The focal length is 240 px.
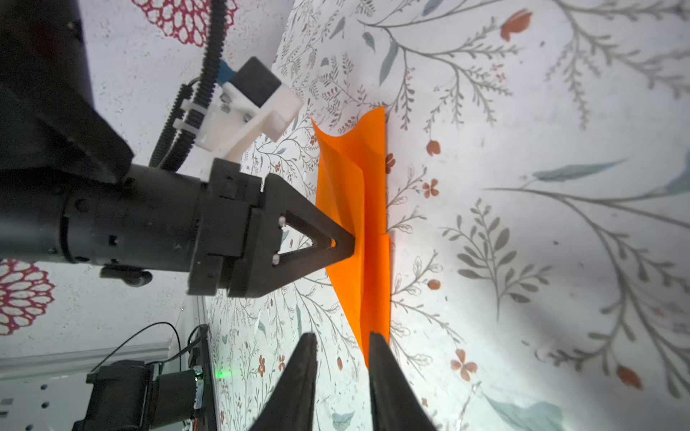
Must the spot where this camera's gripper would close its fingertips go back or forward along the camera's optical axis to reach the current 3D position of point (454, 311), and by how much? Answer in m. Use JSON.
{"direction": "forward", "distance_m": 0.036}

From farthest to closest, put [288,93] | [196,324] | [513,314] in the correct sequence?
1. [196,324]
2. [288,93]
3. [513,314]

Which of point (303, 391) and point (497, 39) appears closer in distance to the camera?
point (303, 391)

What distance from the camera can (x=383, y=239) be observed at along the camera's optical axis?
0.173 m

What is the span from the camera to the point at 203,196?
0.447 feet

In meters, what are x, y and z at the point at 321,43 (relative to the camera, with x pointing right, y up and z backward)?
(-0.029, 0.208, -0.323)

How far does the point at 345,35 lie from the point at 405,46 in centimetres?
11.0

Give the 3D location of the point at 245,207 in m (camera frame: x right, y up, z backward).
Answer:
(-0.051, 0.001, -0.126)

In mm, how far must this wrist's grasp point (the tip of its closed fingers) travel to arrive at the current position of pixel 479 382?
74

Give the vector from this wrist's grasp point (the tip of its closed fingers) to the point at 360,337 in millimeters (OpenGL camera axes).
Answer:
(13, -34, -75)

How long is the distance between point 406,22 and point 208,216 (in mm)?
213

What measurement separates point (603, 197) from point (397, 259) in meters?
0.103

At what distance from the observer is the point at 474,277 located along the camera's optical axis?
126mm

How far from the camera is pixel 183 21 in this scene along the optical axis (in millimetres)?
435

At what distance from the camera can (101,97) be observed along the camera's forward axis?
420 mm

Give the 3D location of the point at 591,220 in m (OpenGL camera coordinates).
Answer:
(0.101, -0.004, -0.098)

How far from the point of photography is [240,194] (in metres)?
0.128

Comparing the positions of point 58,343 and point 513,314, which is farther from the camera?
point 58,343

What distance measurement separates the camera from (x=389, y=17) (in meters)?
0.223

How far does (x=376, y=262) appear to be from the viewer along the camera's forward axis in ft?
0.570

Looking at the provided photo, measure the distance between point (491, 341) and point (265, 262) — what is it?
0.120 meters

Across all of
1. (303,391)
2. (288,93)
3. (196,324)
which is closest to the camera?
(303,391)

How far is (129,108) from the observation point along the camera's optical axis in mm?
444

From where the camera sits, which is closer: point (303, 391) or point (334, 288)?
point (303, 391)

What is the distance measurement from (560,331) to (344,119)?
0.218 metres

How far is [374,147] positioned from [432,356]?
0.469ft

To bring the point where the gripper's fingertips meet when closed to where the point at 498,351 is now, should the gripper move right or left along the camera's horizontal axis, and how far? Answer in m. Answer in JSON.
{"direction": "right", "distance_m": 0.073}
